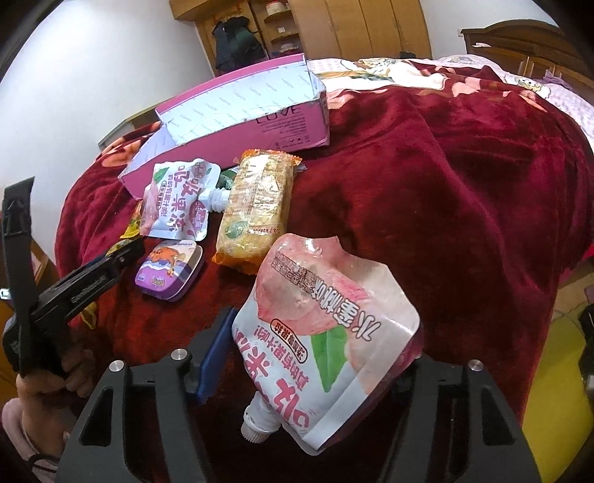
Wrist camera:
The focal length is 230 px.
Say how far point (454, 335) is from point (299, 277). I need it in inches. 3.1in
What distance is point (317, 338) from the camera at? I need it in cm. 7.5cm
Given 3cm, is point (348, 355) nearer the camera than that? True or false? false
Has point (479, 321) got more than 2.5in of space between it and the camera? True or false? true
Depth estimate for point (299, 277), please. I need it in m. 0.089m
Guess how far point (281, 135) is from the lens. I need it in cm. 20.4cm
